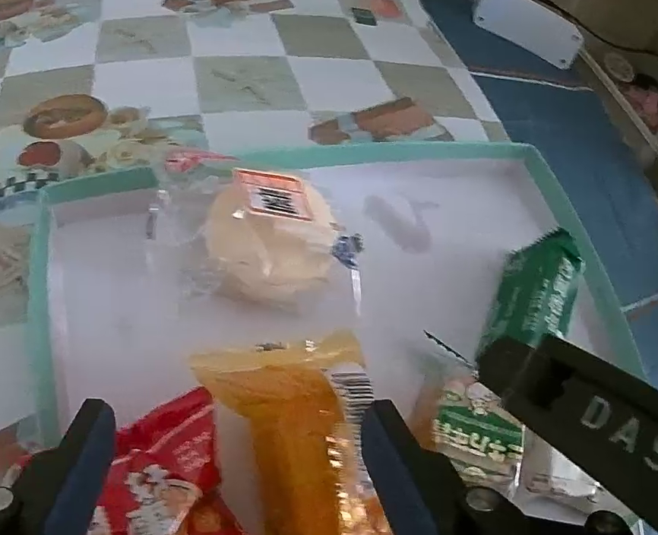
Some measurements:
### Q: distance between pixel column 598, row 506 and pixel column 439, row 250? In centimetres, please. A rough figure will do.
About 17 centimetres.

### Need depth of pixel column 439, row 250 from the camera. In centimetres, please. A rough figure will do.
About 25 centimetres.

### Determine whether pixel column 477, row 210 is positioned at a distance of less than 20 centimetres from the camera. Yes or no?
No.

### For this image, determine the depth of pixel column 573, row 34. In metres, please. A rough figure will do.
About 0.39 metres.

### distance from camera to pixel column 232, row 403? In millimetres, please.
About 154 millimetres.

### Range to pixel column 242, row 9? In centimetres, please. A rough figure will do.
About 32 centimetres.

